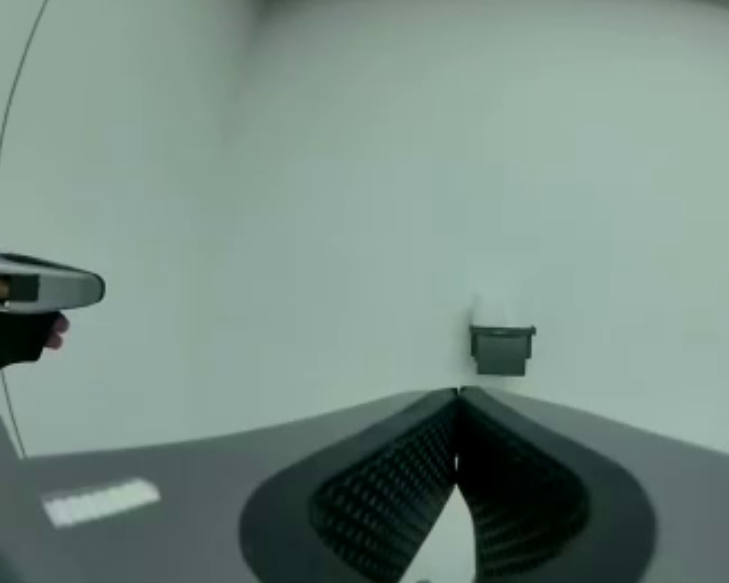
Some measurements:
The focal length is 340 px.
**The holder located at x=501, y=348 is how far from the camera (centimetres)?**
Depth: 97.3 cm.

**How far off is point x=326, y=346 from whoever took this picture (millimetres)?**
The camera is 1285 mm from point x=326, y=346.

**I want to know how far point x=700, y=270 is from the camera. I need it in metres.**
Around 0.781 m.

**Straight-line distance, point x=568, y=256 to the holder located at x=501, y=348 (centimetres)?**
They're about 38.3 cm apart.

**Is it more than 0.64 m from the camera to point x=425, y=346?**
yes

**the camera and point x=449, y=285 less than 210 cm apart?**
yes

